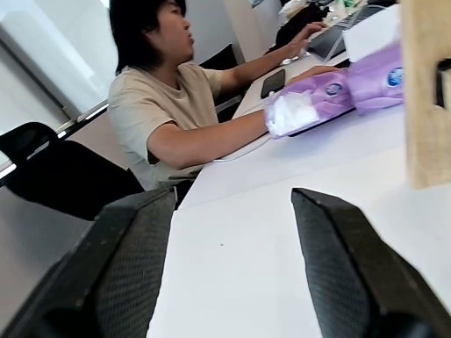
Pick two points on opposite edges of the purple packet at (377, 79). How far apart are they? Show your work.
Real span ≈ 7.7 cm
Endpoints: (371, 54), (385, 107)
Apparent span = √((385 − 371)² + (107 − 54)²) = 55 px
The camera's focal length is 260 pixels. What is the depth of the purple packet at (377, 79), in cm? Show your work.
Distance = focal length × real span / apparent span = 260 × 7.7 / 55 = 36.4 cm
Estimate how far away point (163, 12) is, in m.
0.76
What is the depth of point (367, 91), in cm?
38.2
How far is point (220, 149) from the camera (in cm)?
56.6
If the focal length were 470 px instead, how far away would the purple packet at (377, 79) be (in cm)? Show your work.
Distance = focal length × real span / apparent span = 470 × 7.7 / 55 = 65.8 cm
